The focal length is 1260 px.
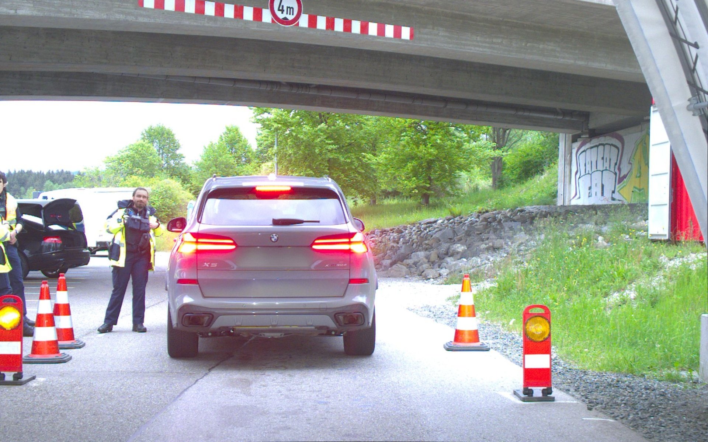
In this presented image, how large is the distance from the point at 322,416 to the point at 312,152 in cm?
4240

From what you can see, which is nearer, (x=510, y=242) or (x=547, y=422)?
(x=547, y=422)

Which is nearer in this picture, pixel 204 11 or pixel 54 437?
pixel 54 437

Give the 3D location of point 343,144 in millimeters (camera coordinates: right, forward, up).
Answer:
(-336, 52446, 2965)

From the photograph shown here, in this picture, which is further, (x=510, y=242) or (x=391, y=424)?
(x=510, y=242)

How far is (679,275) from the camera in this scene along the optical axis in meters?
17.0

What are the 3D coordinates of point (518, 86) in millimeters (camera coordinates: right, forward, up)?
(4424, 33581, 3443)

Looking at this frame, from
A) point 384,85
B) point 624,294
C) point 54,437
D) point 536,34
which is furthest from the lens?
point 384,85

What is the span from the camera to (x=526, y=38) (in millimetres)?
27057

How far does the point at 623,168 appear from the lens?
3931 centimetres

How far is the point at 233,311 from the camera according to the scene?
36.7 feet

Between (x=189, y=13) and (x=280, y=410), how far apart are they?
47.8 ft

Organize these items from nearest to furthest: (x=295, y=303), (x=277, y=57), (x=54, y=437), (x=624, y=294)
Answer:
(x=54, y=437) < (x=295, y=303) < (x=624, y=294) < (x=277, y=57)

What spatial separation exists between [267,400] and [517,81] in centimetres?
2487

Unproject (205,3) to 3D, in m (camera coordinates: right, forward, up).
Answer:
(-2.66, 22.98, 3.85)

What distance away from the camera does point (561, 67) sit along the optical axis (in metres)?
28.3

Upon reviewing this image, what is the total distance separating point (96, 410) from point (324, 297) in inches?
106

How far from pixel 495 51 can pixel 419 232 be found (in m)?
14.0

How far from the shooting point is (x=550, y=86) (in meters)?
34.2

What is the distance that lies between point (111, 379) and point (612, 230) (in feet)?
59.0

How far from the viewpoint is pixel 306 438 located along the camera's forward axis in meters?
8.10

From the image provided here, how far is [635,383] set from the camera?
30.7 feet

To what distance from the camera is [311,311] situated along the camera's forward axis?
1119cm
